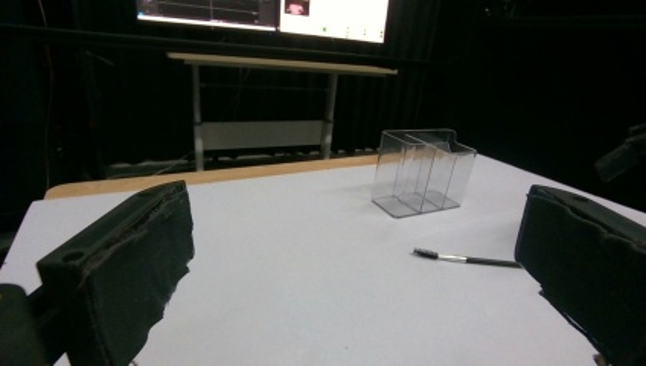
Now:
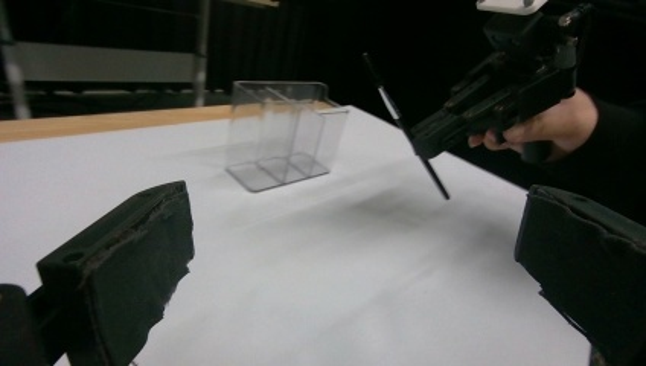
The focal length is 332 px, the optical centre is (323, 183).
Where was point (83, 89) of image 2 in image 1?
[237, 155]
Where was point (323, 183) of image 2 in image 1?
[455, 214]
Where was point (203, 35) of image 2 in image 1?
[331, 105]
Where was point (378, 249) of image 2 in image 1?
[512, 269]
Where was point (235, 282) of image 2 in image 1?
[390, 277]
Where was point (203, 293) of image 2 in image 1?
[368, 280]
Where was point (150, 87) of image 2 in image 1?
[285, 151]
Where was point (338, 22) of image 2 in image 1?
[456, 80]
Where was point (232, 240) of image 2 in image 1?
[383, 249]
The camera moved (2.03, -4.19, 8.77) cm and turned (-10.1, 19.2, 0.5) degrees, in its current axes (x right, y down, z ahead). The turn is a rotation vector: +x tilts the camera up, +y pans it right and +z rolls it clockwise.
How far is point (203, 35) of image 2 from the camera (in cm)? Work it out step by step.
In image 1: (331, 105)
Lens distortion: small
With the camera's turn undone = (331, 105) rotated by (10.1, -19.2, -0.5) degrees = (212, 34)
Disparity in x = 212 − 203 = 9 px, too small to triangulate
Depth ≈ 165.7 cm
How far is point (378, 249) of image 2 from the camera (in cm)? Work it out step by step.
In image 1: (512, 269)
Lens distortion: small
With the camera's turn undone = (512, 269) rotated by (10.1, -19.2, -0.5) degrees = (382, 201)
Disparity in y = 201 − 249 = -48 px
Pixels from centre = 201 − 183 = 18 px
Depth = (focal length × move down − pixels from centre × move ahead) / disparity = (332 × (-4.19) − 18 × 8.77) / (-48) = (-1391.08 − 157.86) / (-48) = -1548.94 / (-48) = 32.3 cm
